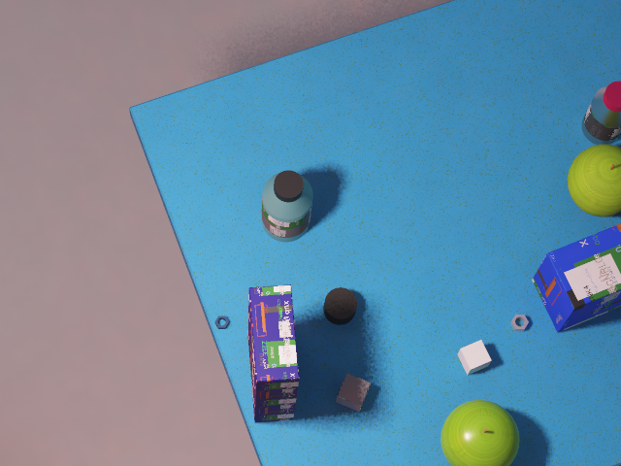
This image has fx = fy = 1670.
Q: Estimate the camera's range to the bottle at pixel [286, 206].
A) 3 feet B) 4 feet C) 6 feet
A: C
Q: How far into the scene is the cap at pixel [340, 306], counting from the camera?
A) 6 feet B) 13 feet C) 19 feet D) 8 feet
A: A
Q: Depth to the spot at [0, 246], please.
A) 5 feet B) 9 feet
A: B
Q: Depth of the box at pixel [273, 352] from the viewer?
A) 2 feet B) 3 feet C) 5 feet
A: C
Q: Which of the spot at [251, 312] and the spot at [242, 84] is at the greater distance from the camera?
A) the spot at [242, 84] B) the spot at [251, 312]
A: A
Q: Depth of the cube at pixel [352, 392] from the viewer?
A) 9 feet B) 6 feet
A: B
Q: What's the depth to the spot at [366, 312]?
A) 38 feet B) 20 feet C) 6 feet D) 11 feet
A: C
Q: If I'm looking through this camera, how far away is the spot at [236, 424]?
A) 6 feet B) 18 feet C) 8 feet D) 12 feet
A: C
